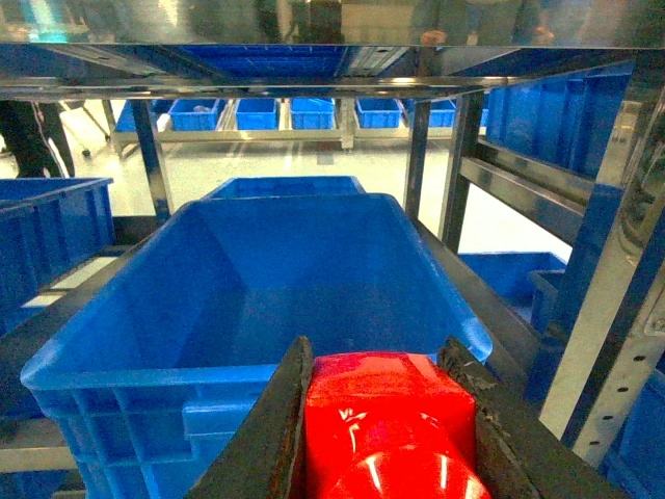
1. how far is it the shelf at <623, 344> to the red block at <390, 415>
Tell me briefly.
Looks like 483 mm.
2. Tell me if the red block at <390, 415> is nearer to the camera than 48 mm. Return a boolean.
false
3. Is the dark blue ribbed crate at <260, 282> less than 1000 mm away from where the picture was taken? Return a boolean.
true
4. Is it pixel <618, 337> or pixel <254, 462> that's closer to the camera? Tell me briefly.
Pixel <254, 462>, I think.
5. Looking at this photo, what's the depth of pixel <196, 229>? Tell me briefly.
About 638 mm.
